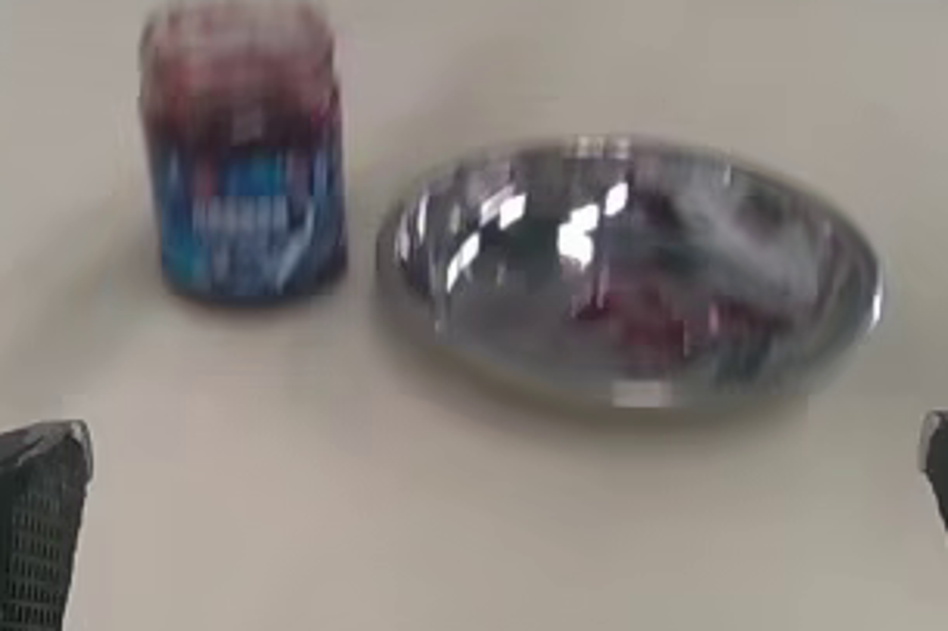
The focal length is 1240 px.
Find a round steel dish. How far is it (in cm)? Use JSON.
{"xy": [585, 268], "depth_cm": 37.2}
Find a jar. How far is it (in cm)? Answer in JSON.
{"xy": [240, 94], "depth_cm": 32.7}
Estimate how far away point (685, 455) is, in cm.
31.3
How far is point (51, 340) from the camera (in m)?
0.359
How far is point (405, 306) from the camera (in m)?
0.332
